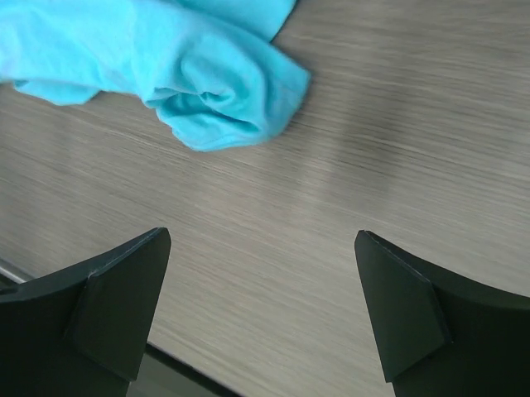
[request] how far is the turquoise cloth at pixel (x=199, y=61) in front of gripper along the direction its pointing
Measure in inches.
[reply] Looks like 4.3 inches.
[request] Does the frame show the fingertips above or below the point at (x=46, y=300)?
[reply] In the frame, the fingertips are above the point at (x=46, y=300).
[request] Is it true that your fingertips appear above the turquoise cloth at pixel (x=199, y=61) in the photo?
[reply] No.
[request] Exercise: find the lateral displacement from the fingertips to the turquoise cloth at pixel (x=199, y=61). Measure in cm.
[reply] 3.8 centimeters left, roughly.
